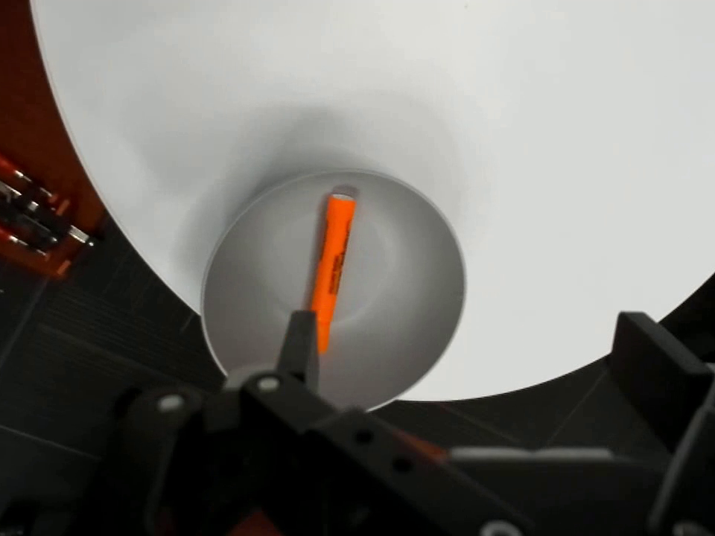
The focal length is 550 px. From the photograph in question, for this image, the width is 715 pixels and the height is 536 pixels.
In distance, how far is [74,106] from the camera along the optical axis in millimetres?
325

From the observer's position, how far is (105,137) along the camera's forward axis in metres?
0.335

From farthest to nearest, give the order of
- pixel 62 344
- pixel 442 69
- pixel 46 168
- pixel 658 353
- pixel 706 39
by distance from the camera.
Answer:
pixel 62 344 → pixel 46 168 → pixel 706 39 → pixel 442 69 → pixel 658 353

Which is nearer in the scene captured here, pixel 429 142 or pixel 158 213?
pixel 158 213

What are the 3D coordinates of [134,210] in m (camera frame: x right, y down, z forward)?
(-0.143, -0.037, 0.353)

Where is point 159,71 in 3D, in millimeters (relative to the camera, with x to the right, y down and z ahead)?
(-119, -118, 331)

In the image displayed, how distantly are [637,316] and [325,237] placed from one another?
23.3 cm

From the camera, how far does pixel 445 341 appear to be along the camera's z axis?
37.0 centimetres

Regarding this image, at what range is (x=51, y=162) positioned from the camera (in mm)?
1029

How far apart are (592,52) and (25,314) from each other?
3.840ft

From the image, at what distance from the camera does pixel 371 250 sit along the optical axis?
0.403m

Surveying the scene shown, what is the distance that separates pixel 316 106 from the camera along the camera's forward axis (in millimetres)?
361

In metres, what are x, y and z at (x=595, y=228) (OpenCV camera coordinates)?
(0.196, -0.033, 0.448)

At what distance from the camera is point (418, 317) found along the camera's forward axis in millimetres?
393

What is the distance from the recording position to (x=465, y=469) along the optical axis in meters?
0.089

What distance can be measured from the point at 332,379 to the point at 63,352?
1.030 metres

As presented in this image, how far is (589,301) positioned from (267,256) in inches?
11.12

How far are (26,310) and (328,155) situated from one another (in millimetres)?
1031

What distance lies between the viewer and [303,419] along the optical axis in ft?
0.324

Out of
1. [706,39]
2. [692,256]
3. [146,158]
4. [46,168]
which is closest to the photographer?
[146,158]

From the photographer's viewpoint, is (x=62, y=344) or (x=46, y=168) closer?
(x=46, y=168)

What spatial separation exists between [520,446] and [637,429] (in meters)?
0.406

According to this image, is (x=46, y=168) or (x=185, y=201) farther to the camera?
(x=46, y=168)
